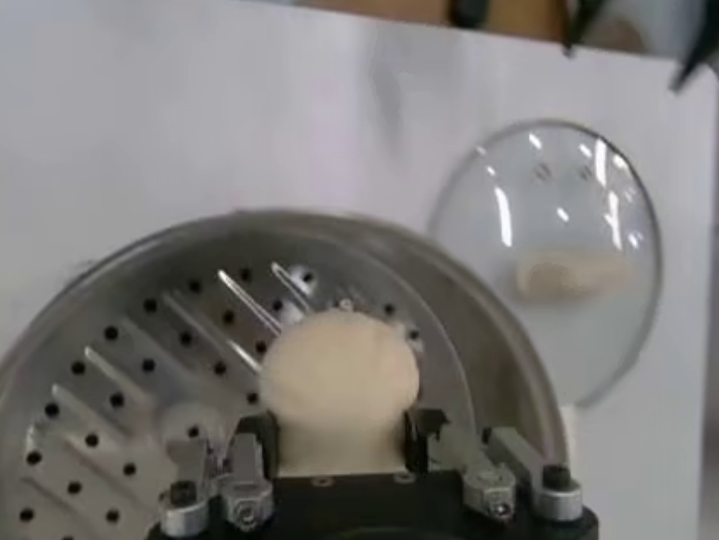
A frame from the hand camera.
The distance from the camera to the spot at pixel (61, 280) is 0.39 metres.
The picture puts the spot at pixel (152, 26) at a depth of 0.42 metres.
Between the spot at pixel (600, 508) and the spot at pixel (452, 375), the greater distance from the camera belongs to the spot at pixel (600, 508).
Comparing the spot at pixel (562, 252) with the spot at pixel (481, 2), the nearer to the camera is the spot at pixel (562, 252).
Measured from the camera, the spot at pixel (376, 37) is 0.50 metres away.
